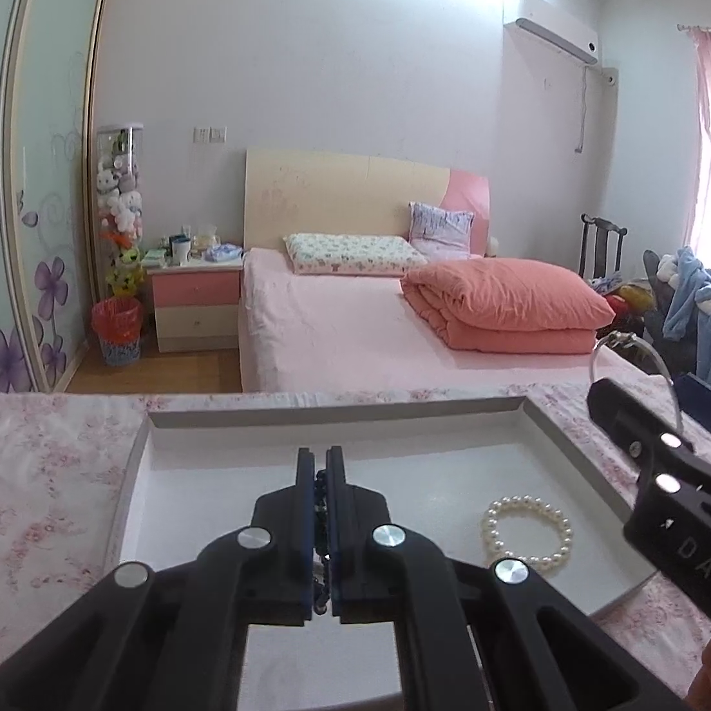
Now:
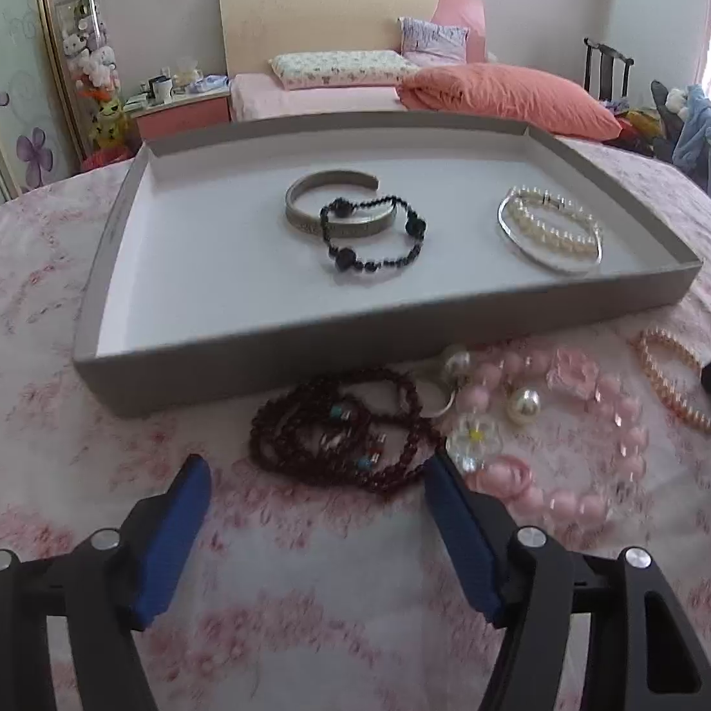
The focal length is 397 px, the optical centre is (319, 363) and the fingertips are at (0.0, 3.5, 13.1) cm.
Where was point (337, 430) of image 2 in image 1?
out of view
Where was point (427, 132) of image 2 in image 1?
[425, 421]
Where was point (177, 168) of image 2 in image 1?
[176, 441]
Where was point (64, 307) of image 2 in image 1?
[65, 585]
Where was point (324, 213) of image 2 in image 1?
[314, 558]
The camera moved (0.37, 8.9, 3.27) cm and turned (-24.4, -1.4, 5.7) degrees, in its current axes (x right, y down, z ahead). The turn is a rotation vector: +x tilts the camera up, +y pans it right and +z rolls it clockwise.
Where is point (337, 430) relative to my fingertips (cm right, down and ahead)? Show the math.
In image 1: out of view, so can't triangulate
Depth ≈ 12.8 cm
Right of the camera = (x - centre x) * depth / focal length = (337 - 319) * 12.8 / 397 = 0.6 cm
Down from the camera = (y - centre y) * depth / focal length = (430 - 363) * 12.8 / 397 = 2.2 cm
From the fingertips = (right, down, depth) - fingertips = (0.6, 2.2, 12.8) - (0.0, 3.5, 13.1) = (0.6, -1.3, -0.3) cm
Would the fingertips close on that exact spot? maybe
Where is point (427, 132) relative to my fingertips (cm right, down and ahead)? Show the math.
In image 1: (425, 421)
Lens distortion: too large to triangulate
Depth ≈ 26.6 cm
Right of the camera ≈ 8.5 cm
Down from the camera ≈ -18.2 cm
From the fingertips = (right, down, depth) - fingertips = (8.5, -18.2, 26.6) - (0.0, 3.5, 13.1) = (8.5, -21.7, 13.5) cm
Would the fingertips close on that exact spot? no
